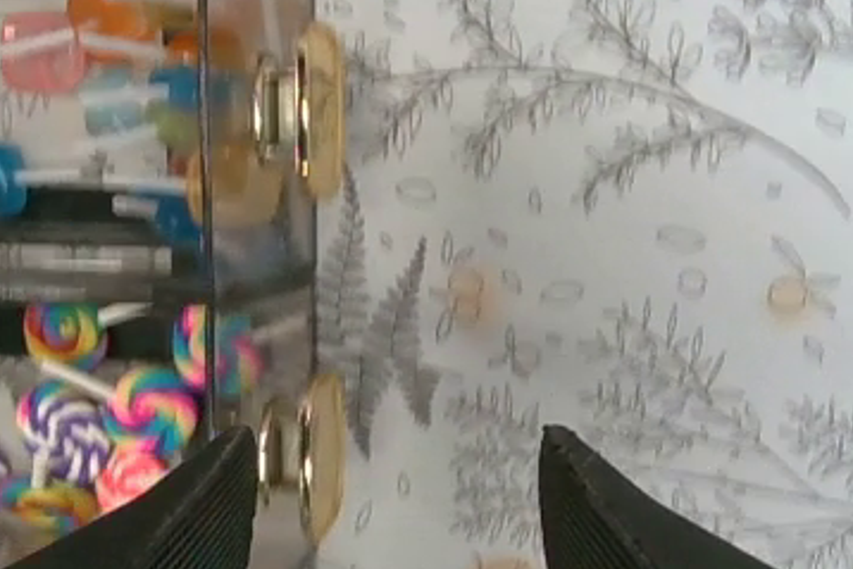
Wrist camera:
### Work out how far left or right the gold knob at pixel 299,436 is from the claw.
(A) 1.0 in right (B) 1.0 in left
B

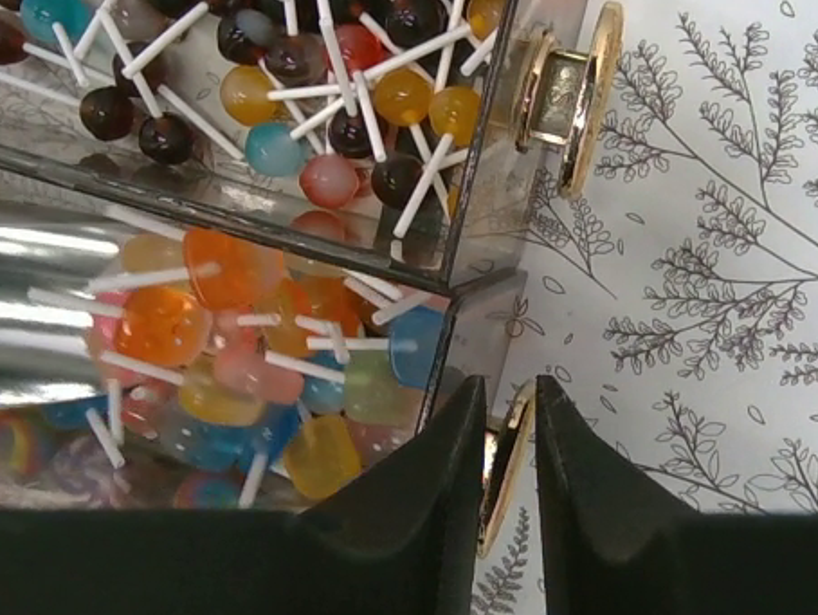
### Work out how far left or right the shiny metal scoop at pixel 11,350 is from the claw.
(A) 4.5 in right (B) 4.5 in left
B

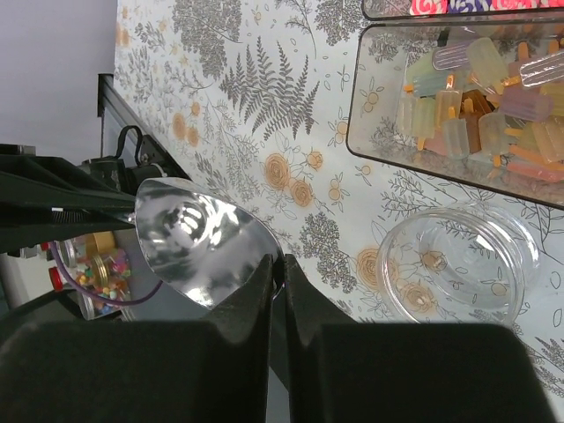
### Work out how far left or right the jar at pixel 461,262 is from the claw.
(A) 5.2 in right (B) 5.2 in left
A

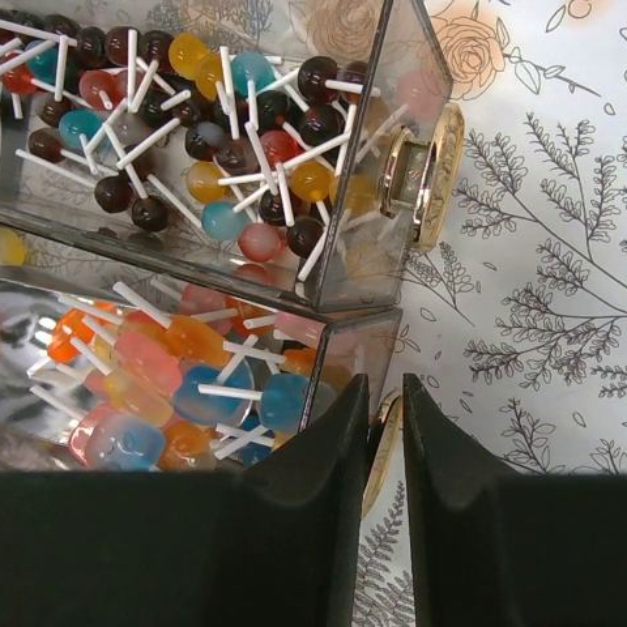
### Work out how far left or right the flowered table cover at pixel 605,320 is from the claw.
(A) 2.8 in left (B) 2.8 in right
B

